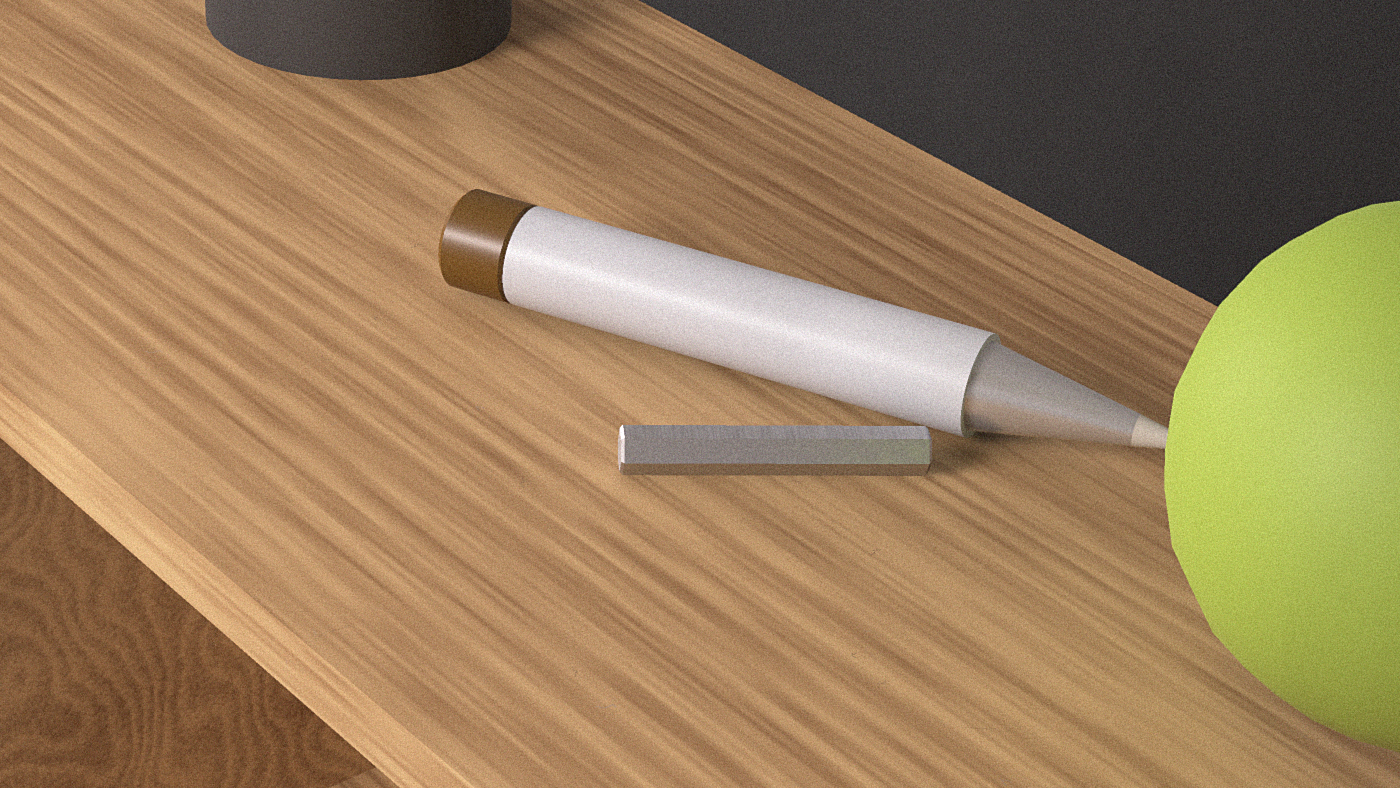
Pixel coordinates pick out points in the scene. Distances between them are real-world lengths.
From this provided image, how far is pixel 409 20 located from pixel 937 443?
155 millimetres

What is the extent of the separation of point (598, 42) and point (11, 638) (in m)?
0.205

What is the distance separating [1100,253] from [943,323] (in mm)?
69

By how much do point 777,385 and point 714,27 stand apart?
2.165ft

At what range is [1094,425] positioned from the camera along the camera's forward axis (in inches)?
17.24

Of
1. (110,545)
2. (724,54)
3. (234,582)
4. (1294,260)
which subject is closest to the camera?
(1294,260)

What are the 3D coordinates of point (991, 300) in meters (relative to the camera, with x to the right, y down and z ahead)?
(0.049, -0.016, 0.490)

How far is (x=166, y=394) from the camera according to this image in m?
0.447

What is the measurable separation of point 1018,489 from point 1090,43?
0.618m

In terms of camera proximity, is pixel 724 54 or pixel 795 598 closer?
pixel 795 598

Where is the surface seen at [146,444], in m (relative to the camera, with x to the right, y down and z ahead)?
(-0.082, 0.008, 0.435)

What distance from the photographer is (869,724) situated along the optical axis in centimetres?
38.5

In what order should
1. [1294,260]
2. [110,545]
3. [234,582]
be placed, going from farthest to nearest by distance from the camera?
[110,545] > [234,582] > [1294,260]

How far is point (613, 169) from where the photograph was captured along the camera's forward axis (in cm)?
52.4

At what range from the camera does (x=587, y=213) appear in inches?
20.02

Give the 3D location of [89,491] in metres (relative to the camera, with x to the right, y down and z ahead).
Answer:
(-0.091, 0.014, 0.433)

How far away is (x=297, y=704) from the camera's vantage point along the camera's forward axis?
731 mm

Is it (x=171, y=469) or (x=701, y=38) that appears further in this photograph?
(x=701, y=38)

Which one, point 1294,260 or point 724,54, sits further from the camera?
point 724,54

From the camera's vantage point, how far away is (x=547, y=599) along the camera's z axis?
0.406m

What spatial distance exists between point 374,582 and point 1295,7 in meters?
0.654

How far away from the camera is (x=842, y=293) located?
17.87 inches

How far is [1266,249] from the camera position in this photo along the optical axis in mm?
1036
